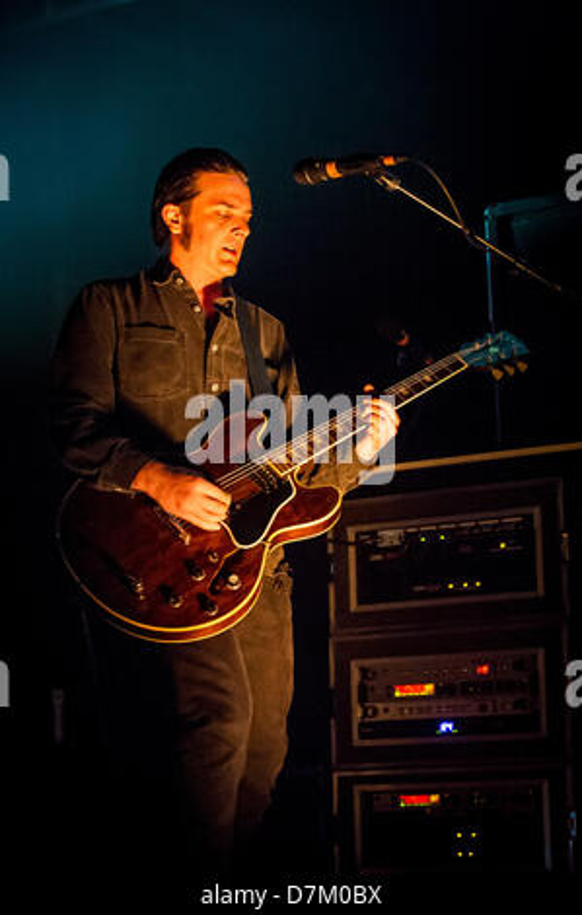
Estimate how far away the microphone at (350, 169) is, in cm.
260.4
